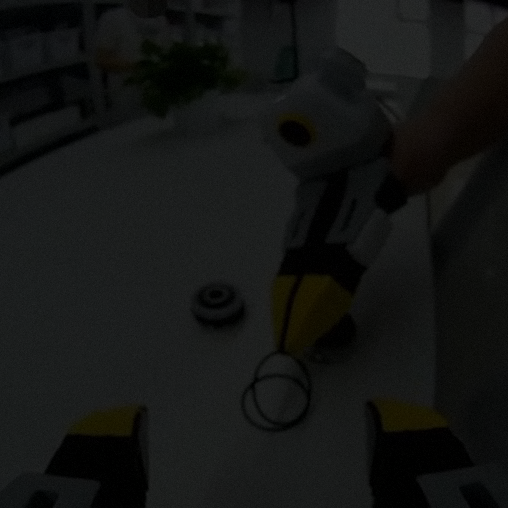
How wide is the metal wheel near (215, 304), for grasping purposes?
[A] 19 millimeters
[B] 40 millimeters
[B]
